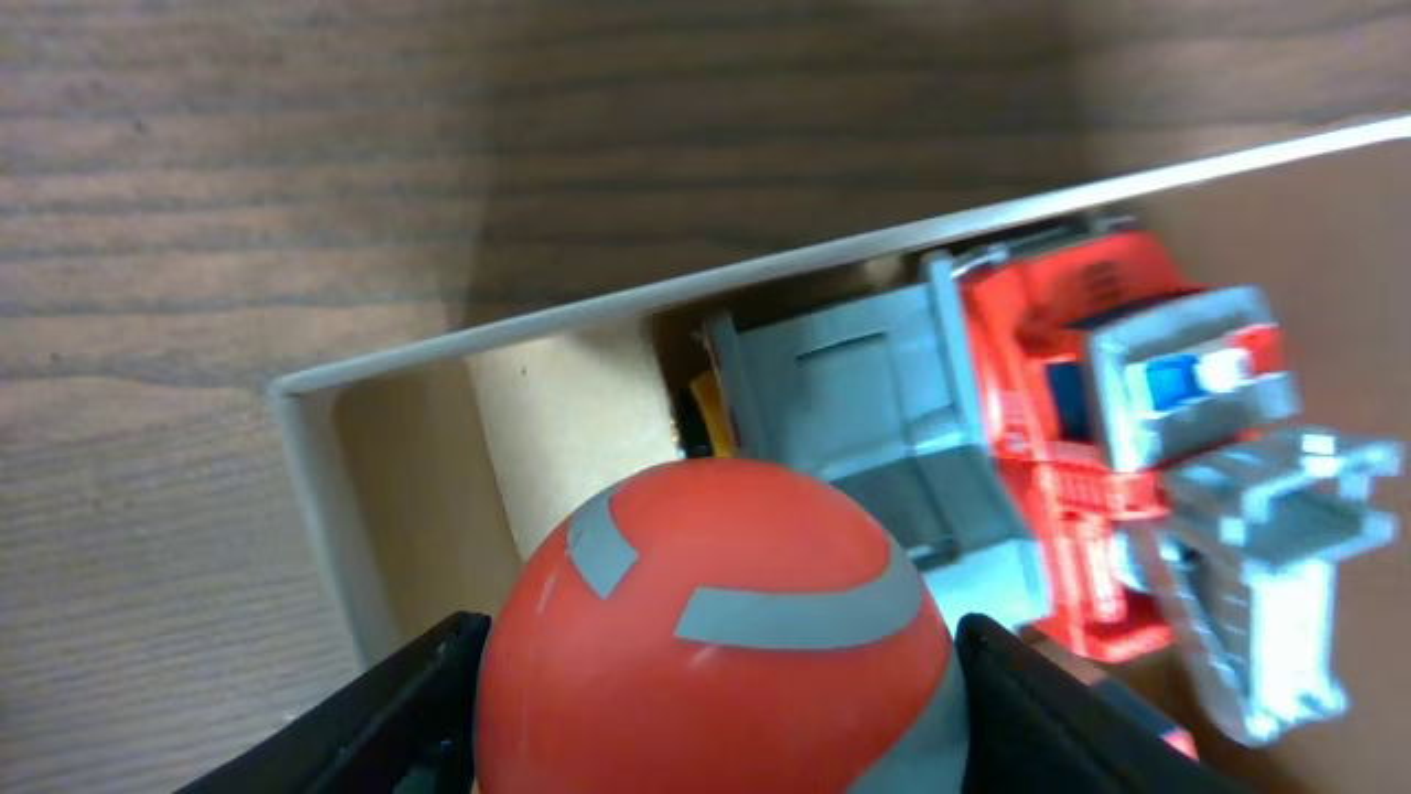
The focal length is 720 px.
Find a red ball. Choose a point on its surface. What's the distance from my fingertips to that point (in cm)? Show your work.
Where the fingertips would meet: pixel (707, 651), depth ≈ 9.5 cm
Red ball: pixel (717, 651), depth ≈ 7.5 cm
Forward = object depth - fingertip depth = 7.5 - 9.5 = -2.0 cm
Right of the fingertips ≈ 0.1 cm
Down from the fingertips ≈ -0.7 cm
Distance = sqrt(forward^2 + right^2 + down^2) = sqrt((-2.0)^2 + 0.1^2 + (-0.7)^2) = 2.1 cm
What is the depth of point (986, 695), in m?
0.076
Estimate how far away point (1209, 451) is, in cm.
13.5
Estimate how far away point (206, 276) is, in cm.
17.6
